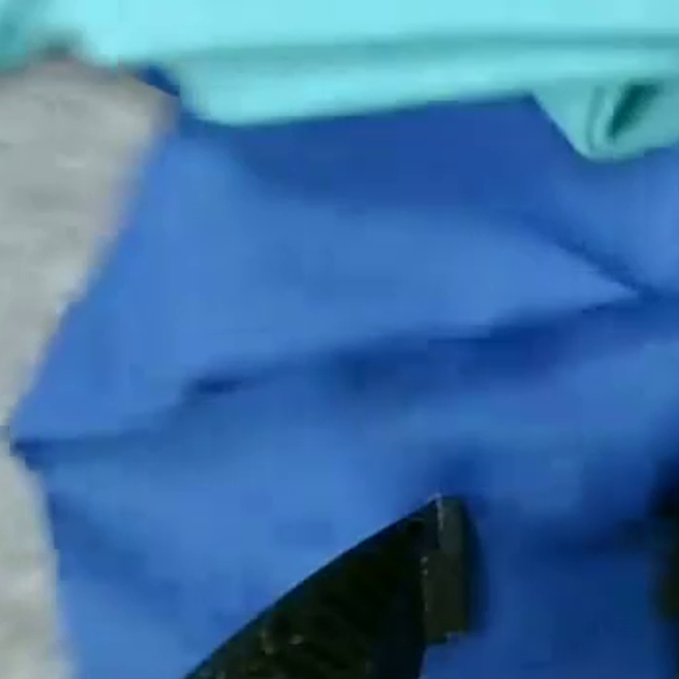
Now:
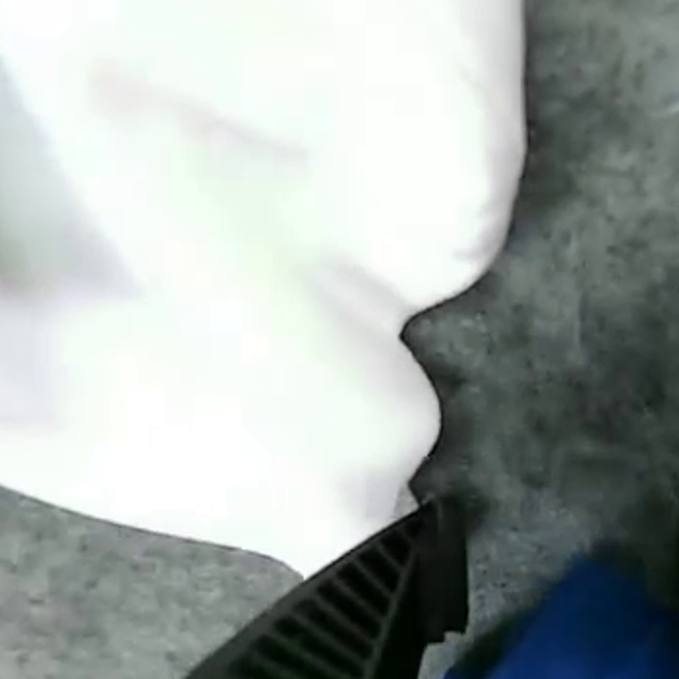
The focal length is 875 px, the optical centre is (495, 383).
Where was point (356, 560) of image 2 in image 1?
on the gripper
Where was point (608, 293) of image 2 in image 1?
out of view
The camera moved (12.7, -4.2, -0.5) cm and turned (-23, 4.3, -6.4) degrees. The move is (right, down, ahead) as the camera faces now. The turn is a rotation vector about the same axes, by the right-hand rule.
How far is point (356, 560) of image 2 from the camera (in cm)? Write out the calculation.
In image 1: it moves with the camera, so can't triangulate
Estimated depth ≈ 11.4 cm
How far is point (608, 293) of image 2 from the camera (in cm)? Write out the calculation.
In image 1: out of view, so can't triangulate
Estimated depth ≈ 11.2 cm
